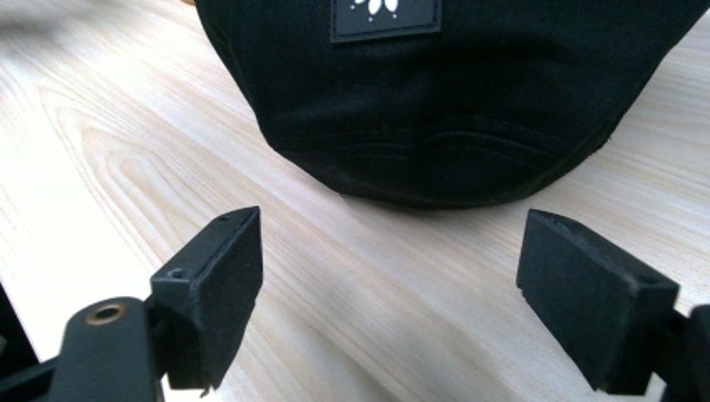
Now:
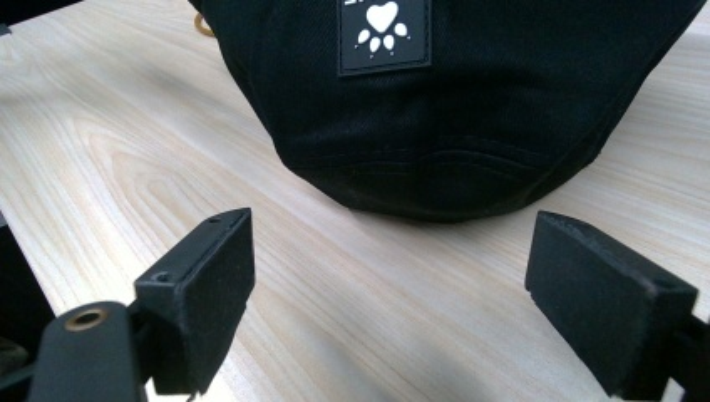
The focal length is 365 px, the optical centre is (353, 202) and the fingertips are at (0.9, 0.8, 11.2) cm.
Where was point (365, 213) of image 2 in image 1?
[359, 199]
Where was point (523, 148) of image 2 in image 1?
[538, 131]
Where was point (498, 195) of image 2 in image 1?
[506, 183]
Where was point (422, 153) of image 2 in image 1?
[425, 134]
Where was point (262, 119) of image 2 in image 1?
[244, 93]
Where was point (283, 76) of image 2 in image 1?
[266, 41]
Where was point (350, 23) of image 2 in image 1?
out of view
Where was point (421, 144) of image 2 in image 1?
[424, 125]
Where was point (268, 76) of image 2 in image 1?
[251, 42]
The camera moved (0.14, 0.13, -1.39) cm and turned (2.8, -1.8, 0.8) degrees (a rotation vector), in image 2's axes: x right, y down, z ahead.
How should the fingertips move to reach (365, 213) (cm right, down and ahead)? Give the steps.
In image 1: (359, 199)
Lens distortion: small
Corrected for the turn = (359, 199) rotated by (-2.8, 1.8, -0.8) degrees = (371, 217)
Parallax in x = 371 − 365 = 6 px, too small to triangulate
Depth by eye ≈ 18.1 cm
Right of the camera = (x − centre x) × depth / focal length = (365 − 353) × 18.1 / 365 = 0.6 cm
Down from the camera = (y − centre y) × depth / focal length = (213 − 202) × 18.1 / 365 = 0.5 cm
Offset = (right, down, depth) − fingertips = (0.6, 0.5, 18.1) − (0.9, 0.8, 11.2) = (-0.3, -0.3, 6.9) cm
Is that point where the fingertips would close? no
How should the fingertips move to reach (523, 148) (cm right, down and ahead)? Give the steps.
In image 1: (538, 131)
Lens distortion: small
Corrected for the turn = (538, 131) rotated by (-2.8, 1.8, -0.8) degrees = (550, 146)
Parallax in x = 550 − 523 = 27 px
Pixels from centre = 550 − 353 = 197 px
Depth = (focal length × move right − pixels from centre × move ahead) / parallax = (365 × 0.14 − 197 × (-1.39)) / 27 = (51.1 − (-273.83)) / 27 = 324.93 / 27 = 12.0 cm
Right of the camera = (x − centre x) × depth / focal length = (523 − 353) × 12.0 / 365 = 5.6 cm
Down from the camera = (y − centre y) × depth / focal length = (148 − 202) × 12.0 / 365 = -1.8 cm
Offset = (right, down, depth) − fingertips = (5.6, -1.8, 12.0) − (0.9, 0.8, 11.2) = (4.7, -2.6, 0.8) cm
Is that point where the fingertips would close? no
